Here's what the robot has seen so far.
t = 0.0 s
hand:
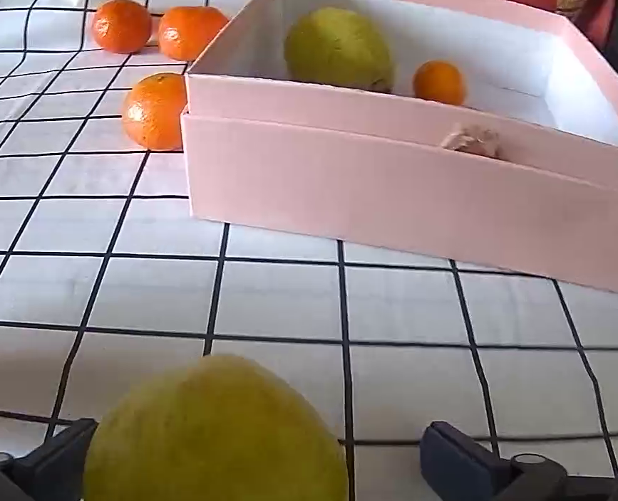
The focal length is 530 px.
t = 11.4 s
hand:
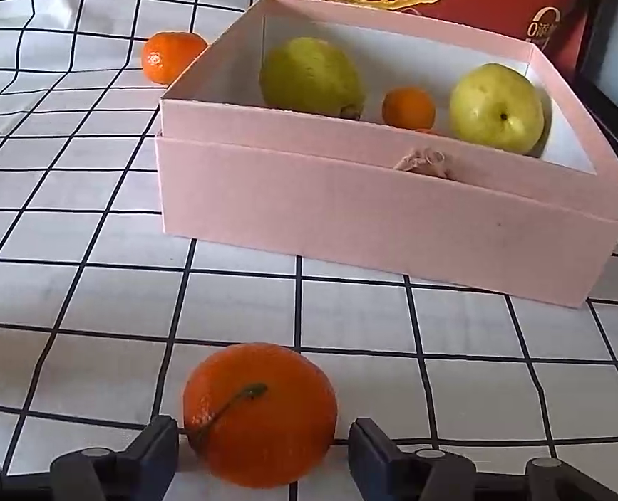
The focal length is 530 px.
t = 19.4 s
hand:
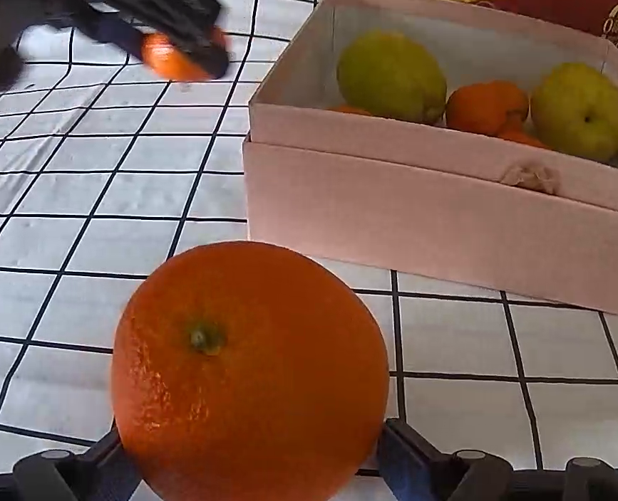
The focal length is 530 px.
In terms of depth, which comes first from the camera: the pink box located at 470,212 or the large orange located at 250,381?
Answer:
the large orange
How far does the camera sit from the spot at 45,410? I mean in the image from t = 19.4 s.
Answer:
0.164 m
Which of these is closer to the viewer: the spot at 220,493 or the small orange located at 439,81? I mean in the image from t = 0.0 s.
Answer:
the spot at 220,493
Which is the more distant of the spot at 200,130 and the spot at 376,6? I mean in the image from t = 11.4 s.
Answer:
the spot at 376,6
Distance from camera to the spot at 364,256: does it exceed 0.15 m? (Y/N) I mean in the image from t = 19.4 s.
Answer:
Y
